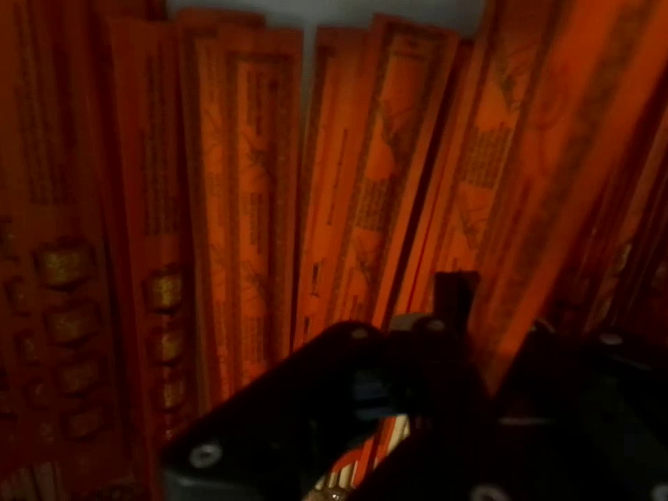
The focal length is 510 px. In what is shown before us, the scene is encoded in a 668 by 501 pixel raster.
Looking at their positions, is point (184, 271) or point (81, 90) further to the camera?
point (184, 271)

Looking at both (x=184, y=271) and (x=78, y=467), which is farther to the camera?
(x=78, y=467)

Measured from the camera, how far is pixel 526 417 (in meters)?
0.104

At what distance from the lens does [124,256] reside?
0.194m

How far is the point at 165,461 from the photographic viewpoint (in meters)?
0.084

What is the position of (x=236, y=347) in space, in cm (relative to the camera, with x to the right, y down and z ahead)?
(-4.2, 4.2, 22.1)

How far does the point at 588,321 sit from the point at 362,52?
0.460ft

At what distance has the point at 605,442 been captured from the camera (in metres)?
0.079

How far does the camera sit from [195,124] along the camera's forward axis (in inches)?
6.98

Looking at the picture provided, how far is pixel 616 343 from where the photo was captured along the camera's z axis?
0.386 ft

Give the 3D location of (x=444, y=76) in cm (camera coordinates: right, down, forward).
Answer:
(3.6, -5.7, 16.6)

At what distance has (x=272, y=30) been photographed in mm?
166

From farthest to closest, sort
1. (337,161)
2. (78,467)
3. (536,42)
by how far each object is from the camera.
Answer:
(78,467)
(337,161)
(536,42)

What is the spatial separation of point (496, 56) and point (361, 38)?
0.142 ft

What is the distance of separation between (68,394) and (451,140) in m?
0.187

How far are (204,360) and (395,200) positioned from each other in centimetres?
11.1

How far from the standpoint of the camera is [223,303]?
0.209 m

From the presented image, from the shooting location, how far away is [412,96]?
6.60 inches

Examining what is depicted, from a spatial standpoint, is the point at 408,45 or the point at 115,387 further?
the point at 115,387

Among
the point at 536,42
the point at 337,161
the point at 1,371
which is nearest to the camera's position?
the point at 536,42

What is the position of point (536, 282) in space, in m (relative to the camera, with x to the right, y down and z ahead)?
(0.040, 0.006, 0.099)

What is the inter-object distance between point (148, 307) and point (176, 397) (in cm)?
4.9

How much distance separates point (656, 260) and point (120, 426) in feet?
0.811
